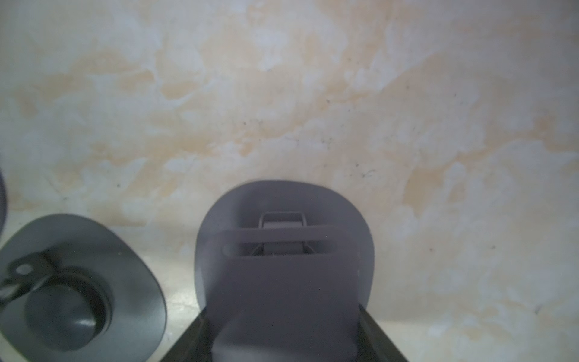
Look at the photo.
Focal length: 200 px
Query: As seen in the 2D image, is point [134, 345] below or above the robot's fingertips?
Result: below
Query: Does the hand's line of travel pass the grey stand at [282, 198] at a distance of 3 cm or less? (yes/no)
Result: no
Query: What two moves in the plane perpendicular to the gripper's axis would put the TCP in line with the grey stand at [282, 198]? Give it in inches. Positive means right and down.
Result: (-0.1, -1.8)
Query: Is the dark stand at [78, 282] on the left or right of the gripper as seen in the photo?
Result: left
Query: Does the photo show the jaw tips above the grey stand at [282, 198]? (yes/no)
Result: no
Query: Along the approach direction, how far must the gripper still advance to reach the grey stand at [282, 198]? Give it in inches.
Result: 0.6
